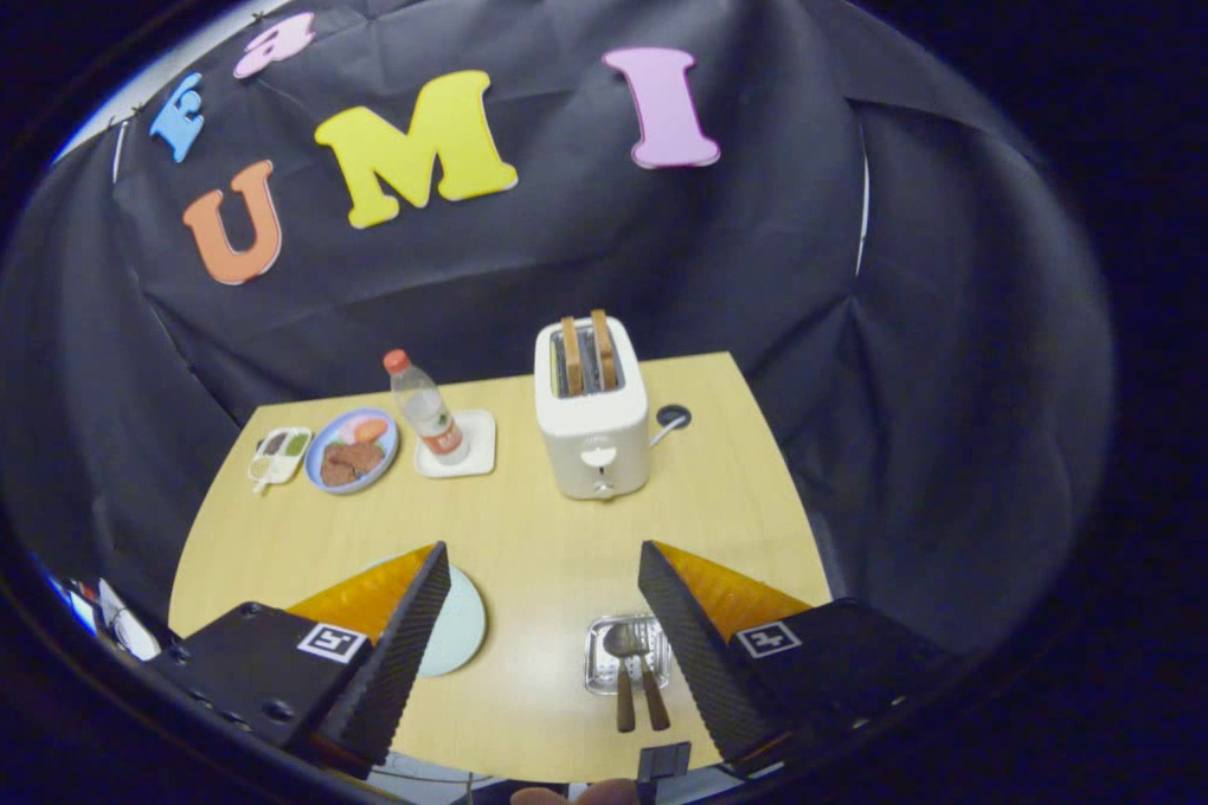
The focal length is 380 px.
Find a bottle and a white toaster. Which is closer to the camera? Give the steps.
Bottle: pixel (428, 409), depth ≈ 49.2 cm
White toaster: pixel (592, 425), depth ≈ 39.0 cm
Depths: 39.0 < 49.2
Closer to the camera: white toaster
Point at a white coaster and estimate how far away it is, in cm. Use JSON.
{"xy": [479, 446], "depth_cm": 60.0}
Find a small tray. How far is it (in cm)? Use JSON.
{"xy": [280, 452], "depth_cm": 62.7}
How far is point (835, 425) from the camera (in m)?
0.772
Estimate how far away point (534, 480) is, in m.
0.540
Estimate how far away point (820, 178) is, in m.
0.493
